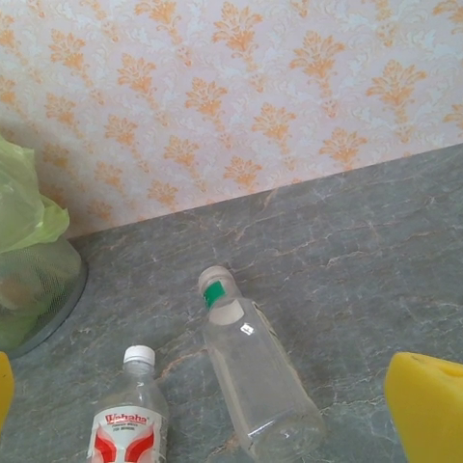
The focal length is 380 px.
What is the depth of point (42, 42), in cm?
48.4
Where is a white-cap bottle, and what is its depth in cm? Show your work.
Pixel: (130, 420)
Opposite edges: (98, 404), (166, 404)
Span in pixels = 166 - 98 = 68 px
True span ≈ 6.2 cm
Depth = focal length × true span / span in pixels = 380 × 6.2 / 68 = 34.6 cm
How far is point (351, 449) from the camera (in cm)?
28.3
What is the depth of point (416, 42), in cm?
38.7
